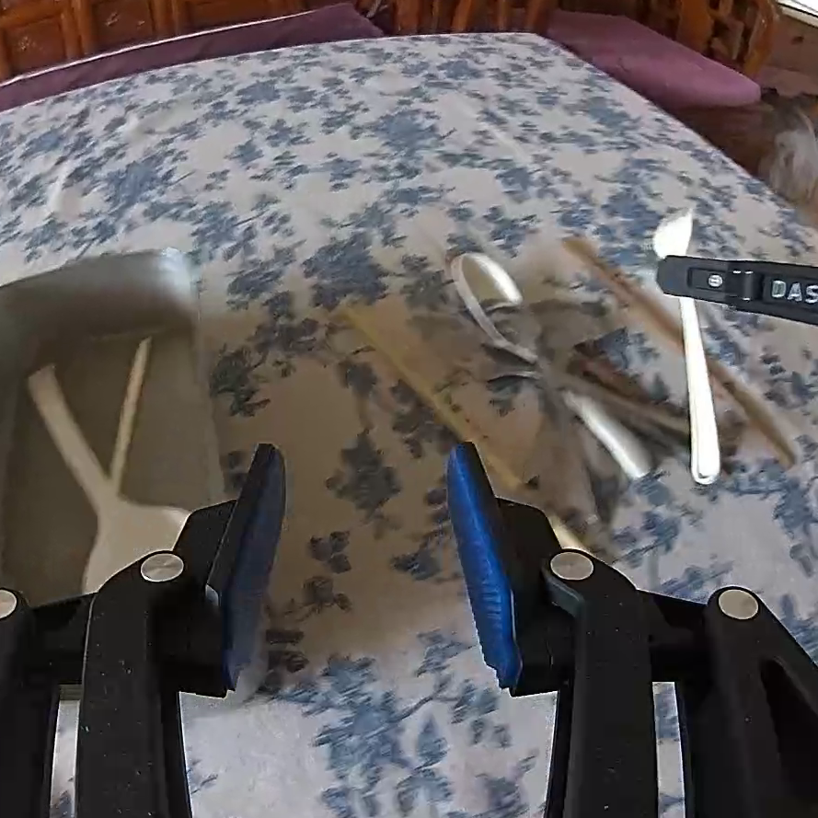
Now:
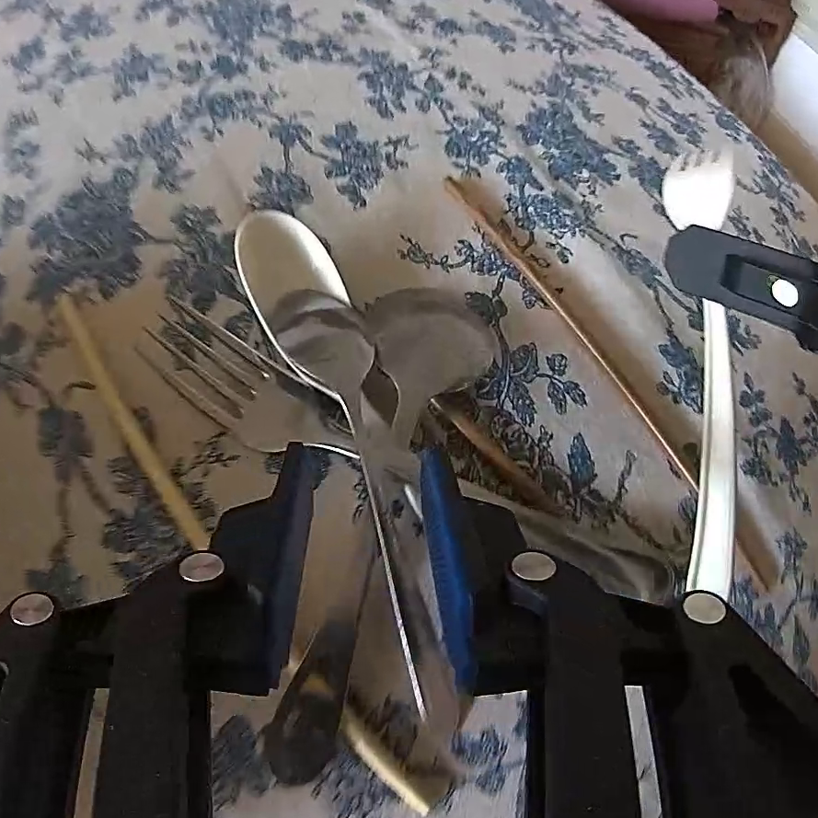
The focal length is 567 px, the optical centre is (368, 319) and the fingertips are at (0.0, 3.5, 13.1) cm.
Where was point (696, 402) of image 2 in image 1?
[729, 359]
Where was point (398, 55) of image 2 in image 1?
[519, 161]
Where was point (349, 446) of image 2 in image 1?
[536, 375]
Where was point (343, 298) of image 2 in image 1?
[518, 300]
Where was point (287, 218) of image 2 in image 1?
[481, 257]
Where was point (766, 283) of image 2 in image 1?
[707, 279]
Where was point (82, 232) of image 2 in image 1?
[341, 268]
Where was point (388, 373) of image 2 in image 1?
[547, 339]
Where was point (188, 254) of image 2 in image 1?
[416, 281]
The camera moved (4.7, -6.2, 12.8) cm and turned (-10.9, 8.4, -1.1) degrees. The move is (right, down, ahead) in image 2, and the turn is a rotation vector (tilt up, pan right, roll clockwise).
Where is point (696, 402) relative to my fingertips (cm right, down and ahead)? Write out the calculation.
Match in image 1: (729, 359)
Lens distortion: large, but it has little effect on this depth
With the camera's turn undone = (729, 359) rotated by (10.9, -8.4, 1.1) degrees = (623, 257)
Disparity in y = 257 - 402 = -145 px
Pixels from centre = 257 - 319 = -62 px
Depth = (focal length * move down - pixels from centre * move ahead) / disparity = (567 * (-6.2) - (-62) * 12.8) / (-145) = (-3515.4 - (-793.6)) / (-145) = -2721.8 / (-145) = 18.8 cm
Right of the camera: about 12.4 cm
Down from the camera: about 3.2 cm
Offset = (right, down, depth) - fingertips = (12.4, 3.2, 18.8) - (0.0, 3.5, 13.1) = (12.4, -0.3, 5.7) cm
Is that point where the fingertips would close? no
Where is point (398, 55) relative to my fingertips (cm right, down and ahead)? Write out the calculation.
Match in image 1: (519, 161)
Lens distortion: too large to triangulate
Estimated depth: about 30.1 cm
Right of the camera: about 1.7 cm
Down from the camera: about -15.2 cm
Offset = (right, down, depth) - fingertips = (1.7, -15.2, 30.1) - (0.0, 3.5, 13.1) = (1.7, -18.7, 17.0) cm
Is that point where the fingertips would close? no
